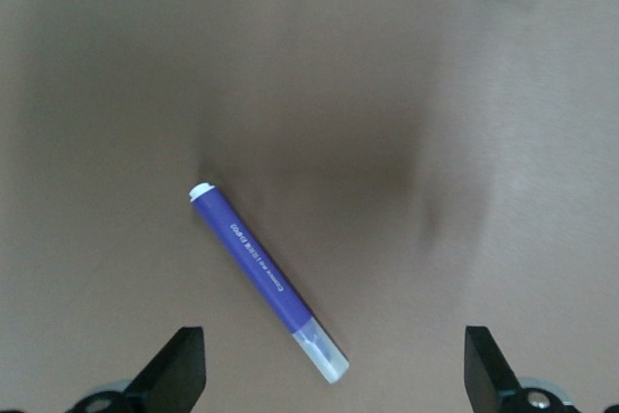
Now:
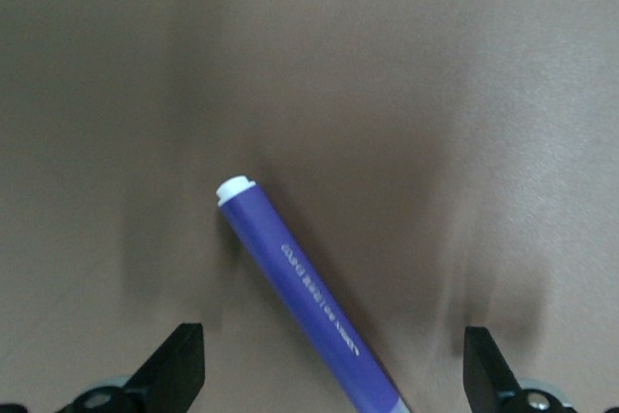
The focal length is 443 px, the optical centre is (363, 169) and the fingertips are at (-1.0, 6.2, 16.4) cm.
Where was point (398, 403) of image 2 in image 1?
[311, 319]
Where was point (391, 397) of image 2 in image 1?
[306, 316]
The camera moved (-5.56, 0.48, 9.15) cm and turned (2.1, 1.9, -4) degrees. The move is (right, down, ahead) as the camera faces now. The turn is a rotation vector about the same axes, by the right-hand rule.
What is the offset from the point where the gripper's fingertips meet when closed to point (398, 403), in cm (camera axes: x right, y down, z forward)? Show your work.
Same point in image 1: (311, 319)
Lens distortion: small
With the camera's turn undone = (311, 319) rotated by (-2.1, -1.9, 4) degrees = (284, 334)
Parallax in x = 284 - 398 = -114 px
Pixels from centre = 284 - 363 = -79 px
Depth = (focal length * move right - pixels from centre * move ahead) / parallax = (443 * (-5.56) - (-79) * 9.15) / (-114) = (-2463.08 - (-722.85)) / (-114) = -1740.23 / (-114) = 15.3 cm
Right of the camera = (x - centre x) * depth / focal length = (398 - 363) * 15.3 / 443 = 1.2 cm
Down from the camera = (y - centre y) * depth / focal length = (403 - 169) * 15.3 / 443 = 8.1 cm
Offset = (right, down, depth) - fingertips = (1.2, 8.1, 15.3) - (-1.0, 6.2, 16.4) = (2.2, 1.9, -1.1) cm
Would closing now pinch that exact spot? no
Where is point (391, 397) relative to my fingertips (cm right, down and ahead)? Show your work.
Same point in image 1: (306, 316)
Lens distortion: small
With the camera's turn undone = (306, 316) rotated by (-2.1, -1.9, 4) degrees = (279, 330)
Parallax in x = 279 - 391 = -112 px
Pixels from centre = 279 - 363 = -84 px
Depth = (focal length * move right - pixels from centre * move ahead) / parallax = (443 * (-5.56) - (-84) * 9.15) / (-112) = (-2463.08 - (-768.6)) / (-112) = -1694.48 / (-112) = 15.1 cm
Right of the camera = (x - centre x) * depth / focal length = (391 - 363) * 15.1 / 443 = 1.0 cm
Down from the camera = (y - centre y) * depth / focal length = (397 - 169) * 15.1 / 443 = 7.8 cm
Offset = (right, down, depth) - fingertips = (1.0, 7.8, 15.1) - (-1.0, 6.2, 16.4) = (2.0, 1.6, -1.3) cm
Would closing now pinch that exact spot? maybe
